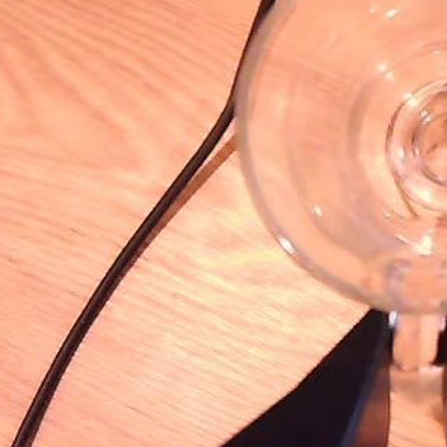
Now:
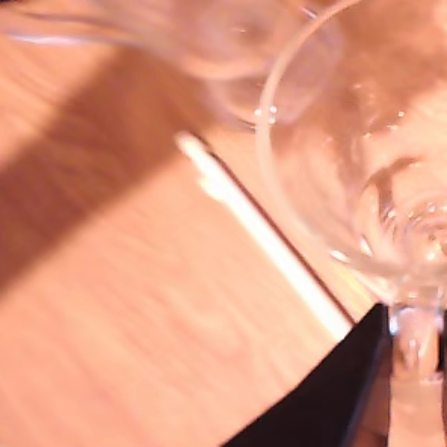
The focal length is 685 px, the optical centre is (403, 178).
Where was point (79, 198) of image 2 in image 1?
out of view
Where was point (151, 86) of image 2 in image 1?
out of view
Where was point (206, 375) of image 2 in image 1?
out of view
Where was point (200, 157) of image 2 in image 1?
out of view
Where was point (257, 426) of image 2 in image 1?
on the gripper
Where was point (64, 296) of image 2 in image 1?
out of view
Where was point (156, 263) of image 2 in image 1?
out of view
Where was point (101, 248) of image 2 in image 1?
out of view
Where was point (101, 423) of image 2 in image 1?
out of view
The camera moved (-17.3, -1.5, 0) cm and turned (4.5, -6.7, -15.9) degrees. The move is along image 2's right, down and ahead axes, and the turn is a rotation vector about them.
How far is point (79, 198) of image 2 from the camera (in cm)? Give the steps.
Match in image 1: out of view, so can't triangulate
Depth ≈ 31.4 cm
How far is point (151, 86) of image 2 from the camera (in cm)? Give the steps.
Match in image 1: out of view, so can't triangulate
Depth ≈ 31.2 cm
